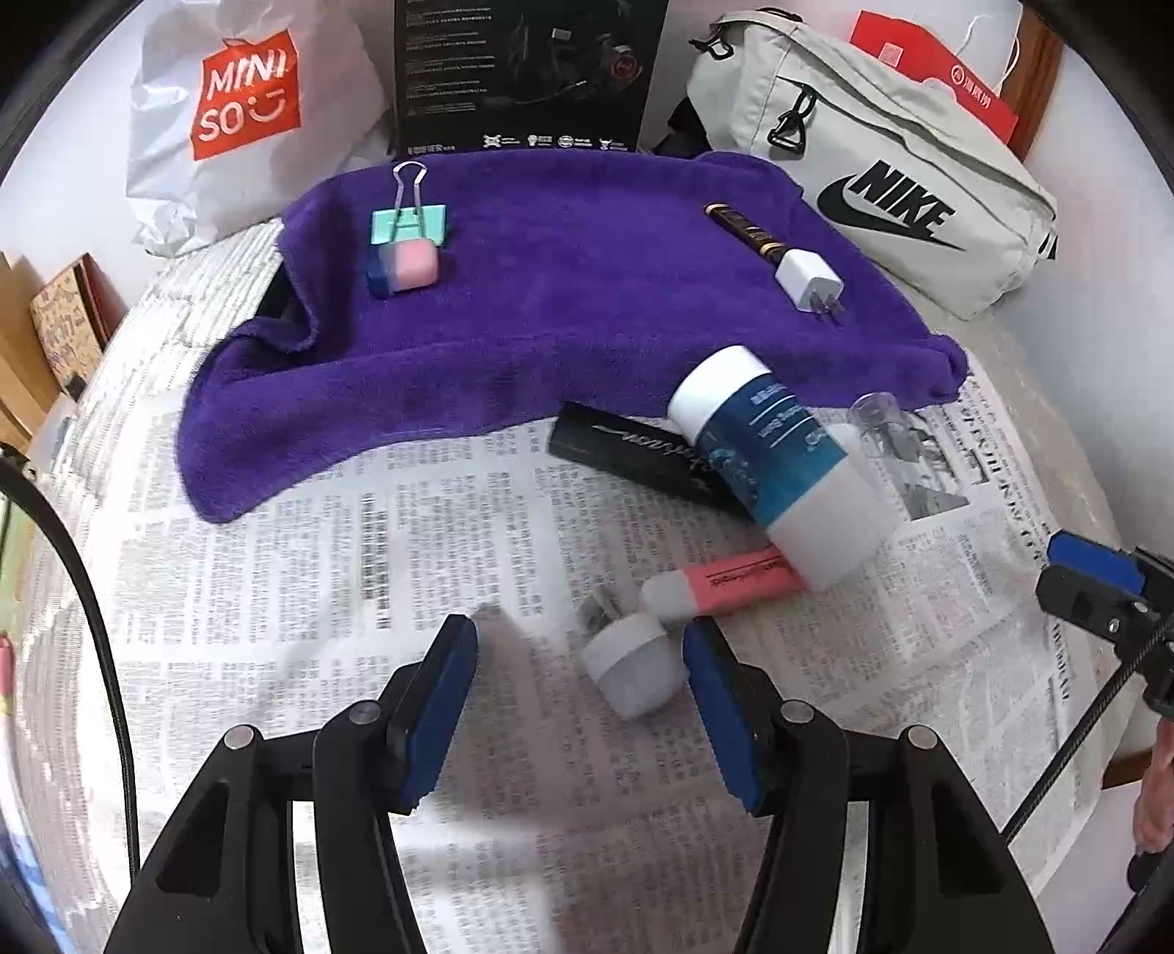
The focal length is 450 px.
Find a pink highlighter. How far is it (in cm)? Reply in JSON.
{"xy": [719, 588], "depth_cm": 12.9}
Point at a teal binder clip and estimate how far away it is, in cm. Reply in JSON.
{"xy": [397, 223], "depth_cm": 19.6}
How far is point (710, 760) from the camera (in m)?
0.111
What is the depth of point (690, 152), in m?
0.326
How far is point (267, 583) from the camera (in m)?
0.124
